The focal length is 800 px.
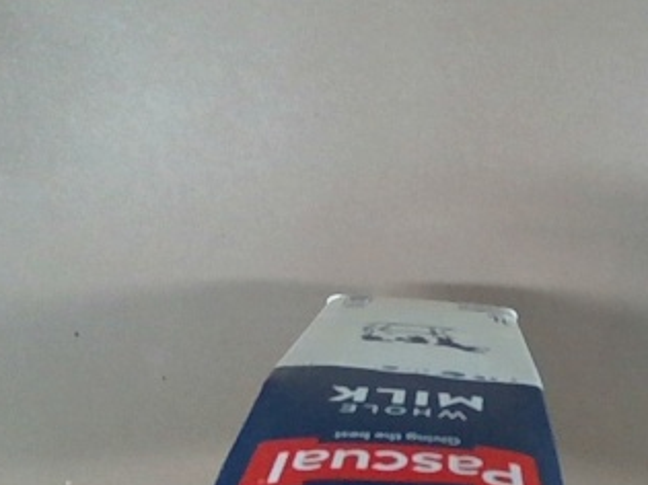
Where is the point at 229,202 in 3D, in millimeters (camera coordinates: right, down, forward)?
(-45, -19, 407)

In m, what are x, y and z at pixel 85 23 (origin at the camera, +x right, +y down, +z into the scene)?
(-0.109, -0.101, 0.406)

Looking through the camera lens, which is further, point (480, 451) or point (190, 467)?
point (190, 467)

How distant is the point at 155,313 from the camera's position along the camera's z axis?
416mm

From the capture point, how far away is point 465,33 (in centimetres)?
38.7

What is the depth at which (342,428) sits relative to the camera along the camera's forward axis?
6.15 inches

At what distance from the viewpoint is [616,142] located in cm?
38.3

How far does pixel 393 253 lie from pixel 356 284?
0.02 m

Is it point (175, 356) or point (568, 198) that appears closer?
point (568, 198)

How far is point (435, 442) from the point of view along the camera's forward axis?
0.491 ft

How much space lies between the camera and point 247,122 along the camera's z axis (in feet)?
1.32

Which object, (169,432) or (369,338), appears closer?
(369,338)

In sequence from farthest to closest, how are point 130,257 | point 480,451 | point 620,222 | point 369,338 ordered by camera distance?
point 130,257 → point 620,222 → point 369,338 → point 480,451

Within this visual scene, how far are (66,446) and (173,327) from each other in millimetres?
87

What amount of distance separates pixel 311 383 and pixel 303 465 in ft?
0.13

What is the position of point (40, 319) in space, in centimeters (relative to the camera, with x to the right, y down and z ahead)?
(-14.1, 4.0, 42.3)

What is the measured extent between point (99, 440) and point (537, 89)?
28.5cm

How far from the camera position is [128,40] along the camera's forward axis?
0.40 m

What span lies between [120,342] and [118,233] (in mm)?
55

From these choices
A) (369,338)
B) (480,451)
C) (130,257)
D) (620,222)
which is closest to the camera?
(480,451)

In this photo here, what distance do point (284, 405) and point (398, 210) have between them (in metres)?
0.24

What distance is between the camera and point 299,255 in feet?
1.33

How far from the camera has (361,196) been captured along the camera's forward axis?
0.40 meters
